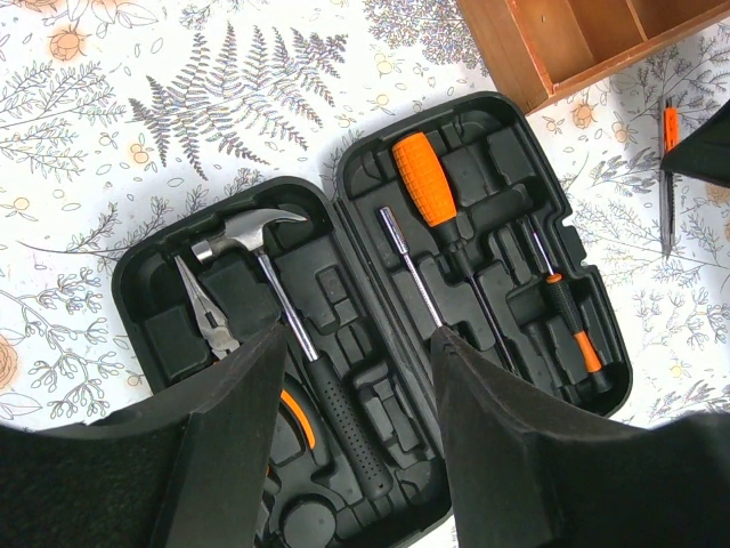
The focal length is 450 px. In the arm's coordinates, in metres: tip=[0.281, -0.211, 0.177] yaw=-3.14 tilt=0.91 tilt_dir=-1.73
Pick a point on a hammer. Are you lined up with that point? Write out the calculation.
Hammer: at (244, 227)
Where the gripper would land, going straight down: (317, 313)
Gap right in the picture: about -0.046 m
Gap up in the picture: about 0.054 m
Picture right, in the arm's axes = (cos(yaw), sin(yaw)) = (cos(-3.14), sin(-3.14)) = (-1.000, -0.002)
Picture up, in the arm's axes = (-sin(yaw), cos(yaw)) = (0.002, -1.000)
Move = gap right * picture right + gap up * picture up = -0.046 * (-1.000, -0.002) + 0.054 * (0.002, -1.000) = (0.046, -0.054) m
Goal = tip + move = (0.281, -0.211) + (0.046, -0.054) = (0.327, -0.265) m
Length of the move = sqrt(0.046^2 + (-0.054)^2) = 0.071 m
Lined up (within 0.02 m)? 0.071 >= 0.02, so no
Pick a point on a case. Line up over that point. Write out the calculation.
Case: at (346, 279)
Where the gripper would land, going straight down: (317, 313)
Gap right in the picture: about 0.018 m
Gap up in the picture: about 0.022 m
Picture right, in the arm's axes = (cos(yaw), sin(yaw)) = (cos(-3.14), sin(-3.14)) = (-1.000, -0.002)
Picture up, in the arm's axes = (-sin(yaw), cos(yaw)) = (0.002, -1.000)
Move = gap right * picture right + gap up * picture up = 0.018 * (-1.000, -0.002) + 0.022 * (0.002, -1.000) = (-0.018, -0.022) m
Goal = tip + move = (0.281, -0.211) + (-0.018, -0.022) = (0.263, -0.233) m
Length of the move = sqrt((-0.018)^2 + (-0.022)^2) = 0.028 m
Lined up before moving (within 0.02 m)? 0.028 >= 0.02, so no
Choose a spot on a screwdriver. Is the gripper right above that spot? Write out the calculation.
Screwdriver: at (559, 291)
Where the gripper would land, going straight down: (317, 313)
Gap right in the picture: about 0.173 m
Gap up in the picture: about 0.014 m
Picture right, in the arm's axes = (cos(yaw), sin(yaw)) = (cos(-3.14), sin(-3.14)) = (-1.000, -0.002)
Picture up, in the arm's axes = (-sin(yaw), cos(yaw)) = (0.002, -1.000)
Move = gap right * picture right + gap up * picture up = 0.173 * (-1.000, -0.002) + 0.014 * (0.002, -1.000) = (-0.173, -0.014) m
Goal = tip + move = (0.281, -0.211) + (-0.173, -0.014) = (0.108, -0.225) m
Length of the move = sqrt((-0.173)^2 + (-0.014)^2) = 0.174 m
Lined up (within 0.02 m)? 0.174 >= 0.02, so no
